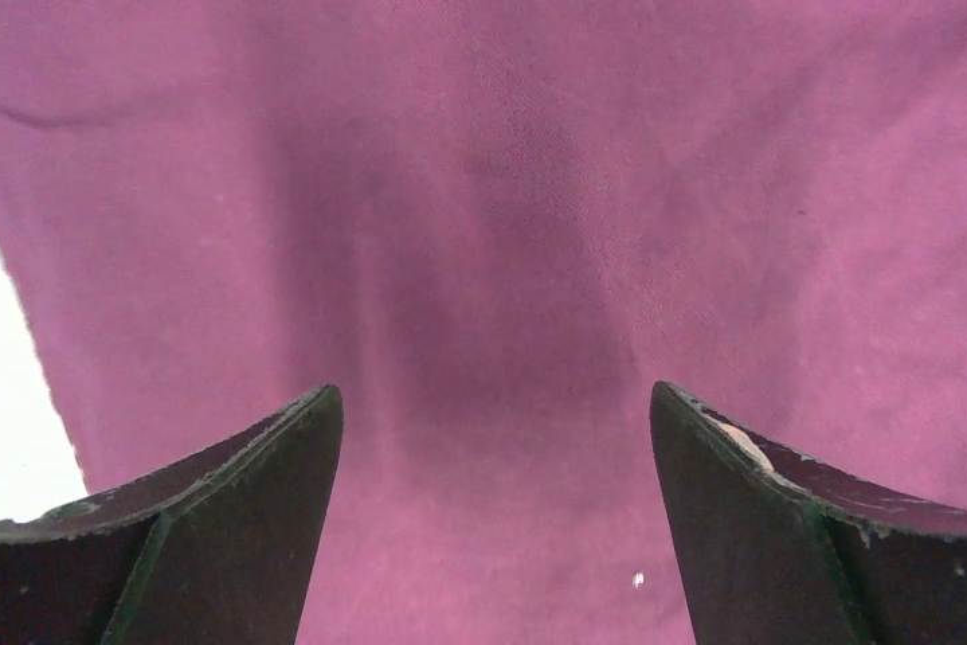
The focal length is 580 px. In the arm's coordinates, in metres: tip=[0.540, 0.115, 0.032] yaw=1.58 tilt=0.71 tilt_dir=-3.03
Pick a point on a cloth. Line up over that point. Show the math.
Cloth: pixel (481, 208)
Spot straight below the gripper: (498, 381)
Gap right in the image ≈ -0.004 m
Gap up in the image ≈ 0.048 m
Image right, in the arm's axes = (cos(yaw), sin(yaw)) = (cos(1.58), sin(1.58)) = (-0.009, 1.000)
Image up, in the arm's axes = (-sin(yaw), cos(yaw)) = (-1.000, -0.009)
Move = gap right × image right + gap up × image up = -0.004 × (-0.009, 1.000) + 0.048 × (-1.000, -0.009) = (-0.048, -0.004) m
Goal = tip + move = (0.540, 0.115) + (-0.048, -0.004) = (0.492, 0.111) m
Length of the move = √((-0.048)² + (-0.004)²) = 0.048 m
Lined up before the move (within 0.02 m)? 0.048 ≥ 0.02, so no
